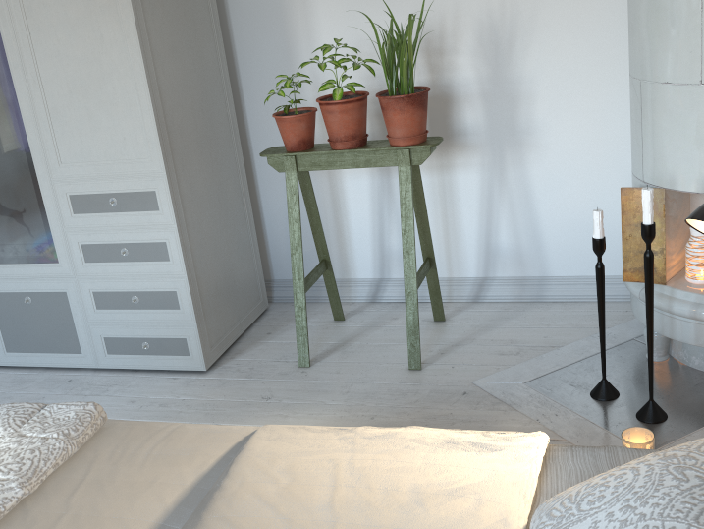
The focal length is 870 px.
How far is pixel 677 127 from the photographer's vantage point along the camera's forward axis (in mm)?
2506

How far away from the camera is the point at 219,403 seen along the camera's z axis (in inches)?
120

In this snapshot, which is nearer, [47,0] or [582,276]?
[47,0]

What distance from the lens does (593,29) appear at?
315 cm

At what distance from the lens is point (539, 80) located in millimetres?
3265

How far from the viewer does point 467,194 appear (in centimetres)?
351

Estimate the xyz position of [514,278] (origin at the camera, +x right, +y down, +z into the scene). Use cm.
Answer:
(67, 6, 357)

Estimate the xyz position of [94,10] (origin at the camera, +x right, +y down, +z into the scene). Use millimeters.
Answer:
(-854, -843, 2897)

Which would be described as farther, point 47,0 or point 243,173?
point 243,173

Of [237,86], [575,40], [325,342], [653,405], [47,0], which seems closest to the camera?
[653,405]

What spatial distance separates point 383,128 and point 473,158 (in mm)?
386

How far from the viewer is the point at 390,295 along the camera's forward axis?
372cm

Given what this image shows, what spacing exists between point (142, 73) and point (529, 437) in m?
1.93

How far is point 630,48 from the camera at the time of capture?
2.66 metres

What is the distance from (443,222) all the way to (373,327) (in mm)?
523

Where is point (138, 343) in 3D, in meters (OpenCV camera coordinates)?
(-0.81, 0.30, 3.34)

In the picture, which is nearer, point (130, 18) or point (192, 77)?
point (130, 18)

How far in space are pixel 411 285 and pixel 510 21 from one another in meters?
1.06

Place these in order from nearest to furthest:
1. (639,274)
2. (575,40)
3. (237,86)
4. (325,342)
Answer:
1. (639,274)
2. (575,40)
3. (325,342)
4. (237,86)

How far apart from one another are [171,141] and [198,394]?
91cm

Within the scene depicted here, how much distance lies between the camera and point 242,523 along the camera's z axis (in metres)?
1.35

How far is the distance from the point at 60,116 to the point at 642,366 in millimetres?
2184

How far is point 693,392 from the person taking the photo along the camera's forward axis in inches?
106
